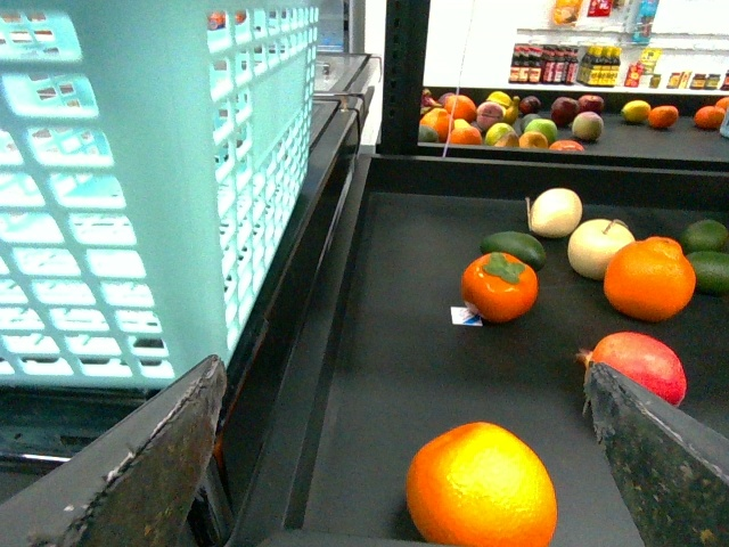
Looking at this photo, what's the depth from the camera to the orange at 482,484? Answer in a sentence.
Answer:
The distance between the lens and the orange at 482,484 is 11in.
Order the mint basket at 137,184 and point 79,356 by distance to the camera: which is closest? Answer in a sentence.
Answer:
The nearer to the camera, of the mint basket at 137,184 and point 79,356, is the mint basket at 137,184.
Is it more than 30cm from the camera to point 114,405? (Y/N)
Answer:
N.
